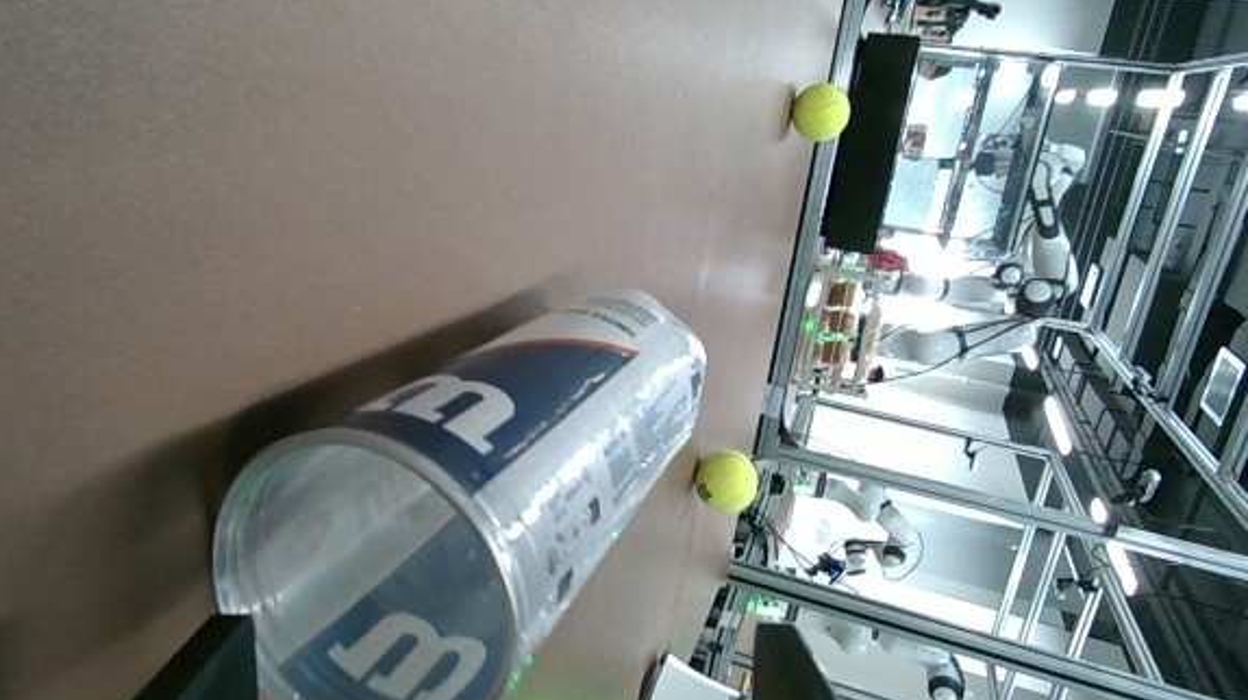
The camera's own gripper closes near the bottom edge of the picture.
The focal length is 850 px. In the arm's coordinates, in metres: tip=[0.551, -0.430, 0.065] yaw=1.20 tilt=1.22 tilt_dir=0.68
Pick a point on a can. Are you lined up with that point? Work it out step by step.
Can: pixel (475, 516)
Where the gripper would land, going straight down: (238, 575)
Gap right in the picture ~ 0.016 m
Gap up in the picture ~ 0.021 m
Picture right, in the arm's axes = (cos(yaw), sin(yaw)) = (cos(1.20), sin(1.20)) = (0.362, 0.932)
Picture up, in the arm's axes = (-sin(yaw), cos(yaw)) = (-0.932, 0.362)
Move = gap right * picture right + gap up * picture up = 0.016 * (0.362, 0.932) + 0.021 * (-0.932, 0.362) = (-0.014, 0.023) m
Target = tip + move = (0.551, -0.430) + (-0.014, 0.023) = (0.537, -0.407) m
Length of the move = sqrt((-0.014)**2 + 0.023**2) = 0.027 m
Lined up (within 0.02 m)? 0.027 >= 0.02, so no
